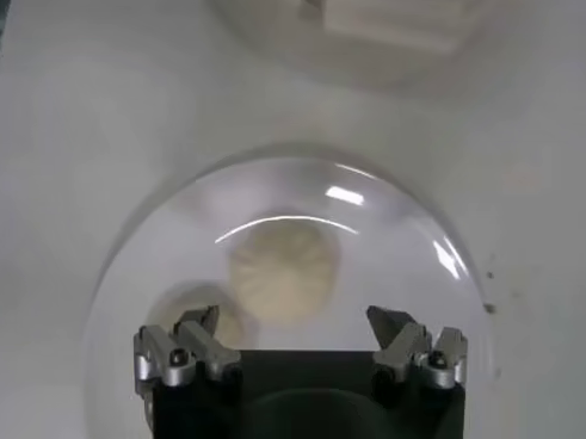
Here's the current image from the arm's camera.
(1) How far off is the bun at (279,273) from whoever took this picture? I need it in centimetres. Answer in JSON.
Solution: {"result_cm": 30.7}
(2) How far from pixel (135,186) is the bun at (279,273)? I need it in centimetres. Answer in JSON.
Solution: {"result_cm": 13.3}
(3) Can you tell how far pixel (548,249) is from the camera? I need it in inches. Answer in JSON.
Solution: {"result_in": 13.6}
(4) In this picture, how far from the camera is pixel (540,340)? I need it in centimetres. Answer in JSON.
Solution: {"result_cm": 33.3}
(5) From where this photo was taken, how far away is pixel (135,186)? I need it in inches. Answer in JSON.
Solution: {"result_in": 12.0}
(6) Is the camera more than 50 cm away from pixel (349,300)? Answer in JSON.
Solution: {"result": false}
